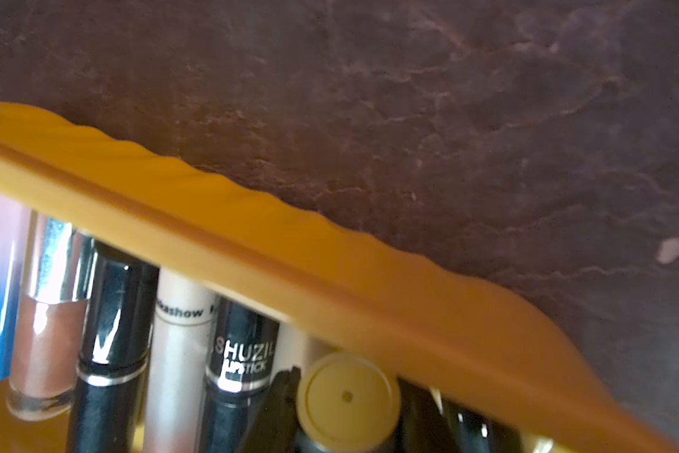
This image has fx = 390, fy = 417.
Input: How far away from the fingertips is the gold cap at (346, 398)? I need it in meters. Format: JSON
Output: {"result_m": 0.024}
